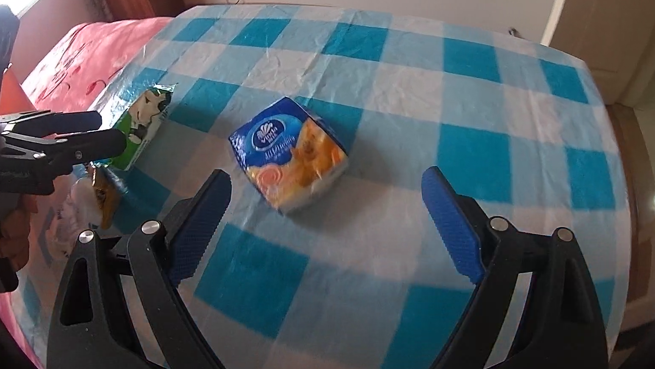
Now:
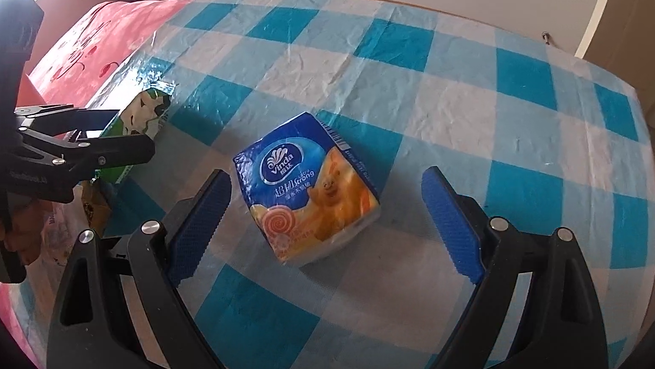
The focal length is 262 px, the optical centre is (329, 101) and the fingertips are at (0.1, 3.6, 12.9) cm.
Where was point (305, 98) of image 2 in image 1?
[283, 88]
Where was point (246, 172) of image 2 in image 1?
[240, 144]
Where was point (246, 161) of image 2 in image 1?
[240, 137]
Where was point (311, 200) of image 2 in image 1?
[293, 157]
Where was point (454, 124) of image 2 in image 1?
[406, 98]
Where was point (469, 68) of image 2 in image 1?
[419, 55]
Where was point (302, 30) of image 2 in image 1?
[277, 36]
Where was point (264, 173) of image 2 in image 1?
[255, 142]
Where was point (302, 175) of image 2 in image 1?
[285, 140]
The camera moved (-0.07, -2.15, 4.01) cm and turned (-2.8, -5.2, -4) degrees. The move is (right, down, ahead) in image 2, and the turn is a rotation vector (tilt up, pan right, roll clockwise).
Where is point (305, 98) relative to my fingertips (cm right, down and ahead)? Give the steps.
In image 1: (283, 88)
Lens distortion: small
Corrected for the turn = (283, 88) rotated by (2.8, 5.2, 4) degrees = (308, 73)
Shift in y = 73 - 98 = -25 px
Pixels from centre = 73 - 101 = -28 px
Depth = (focal length * move down - pixels from centre * move ahead) / shift = (262 * (-2.15) - (-28) * 4.01) / (-25) = (-563.3 - (-112.28)) / (-25) = -451.02 / (-25) = 18.0 cm
Right of the camera = (x - centre x) * depth / focal length = (305 - 329) * 18.0 / 262 = -1.6 cm
Down from the camera = (y - centre y) * depth / focal length = (98 - 101) * 18.0 / 262 = -0.2 cm
From the fingertips = (right, down, depth) - fingertips = (-1.6, -0.2, 18.0) - (0.1, 3.6, 12.9) = (-1.7, -3.8, 5.1) cm
Is that point where the fingertips would close? no
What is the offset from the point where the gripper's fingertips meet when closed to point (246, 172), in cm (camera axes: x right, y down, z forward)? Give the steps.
In image 1: (240, 144)
Lens distortion: small
Corrected for the turn = (240, 144) rotated by (2.8, 5.2, 4) degrees = (264, 125)
Shift in y = 125 - 172 = -47 px
Pixels from centre = 125 - 101 = 24 px
Depth = (focal length * move down - pixels from centre * move ahead) / shift = (262 * (-2.15) - 24 * 4.01) / (-47) = (-563.3 - 96.24) / (-47) = -659.54 / (-47) = 14.0 cm
Right of the camera ~ -4.7 cm
Down from the camera ~ 4.0 cm
From the fingertips = (right, down, depth) - fingertips = (-4.7, 4.0, 14.0) - (0.1, 3.6, 12.9) = (-4.8, 0.4, 1.1) cm
Is that point where the fingertips would close? maybe
